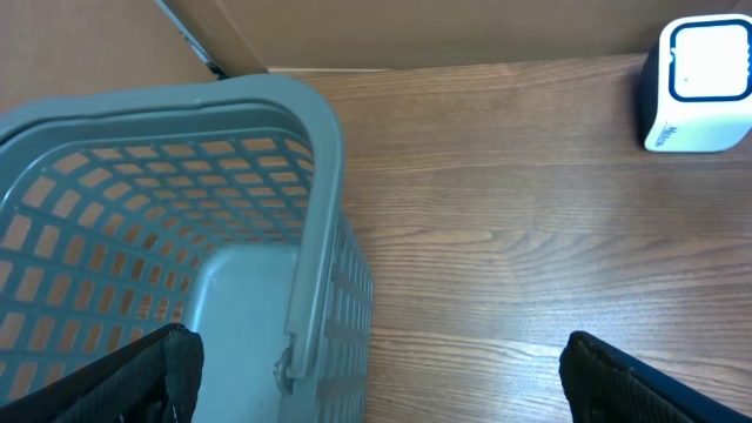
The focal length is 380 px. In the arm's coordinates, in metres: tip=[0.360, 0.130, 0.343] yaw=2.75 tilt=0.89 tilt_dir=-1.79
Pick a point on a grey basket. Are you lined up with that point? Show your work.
Grey basket: at (162, 186)
Going straight down, the gripper lands at: (445, 374)
Gap right in the picture ≈ -0.242 m
Gap up in the picture ≈ 0.160 m
Picture right, in the arm's axes = (cos(yaw), sin(yaw)) = (cos(2.75), sin(2.75)) = (-0.924, 0.382)
Picture up, in the arm's axes = (-sin(yaw), cos(yaw)) = (-0.382, -0.924)
Move = gap right · picture right + gap up · picture up = -0.242 · (-0.924, 0.382) + 0.160 · (-0.382, -0.924) = (0.162, -0.240) m
Target = tip + move = (0.360, 0.130) + (0.162, -0.240) = (0.522, -0.110) m
Length of the move = √(0.162² + (-0.240)²) = 0.290 m
Lined up (within 0.02 m)? 0.290 ≥ 0.02, so no
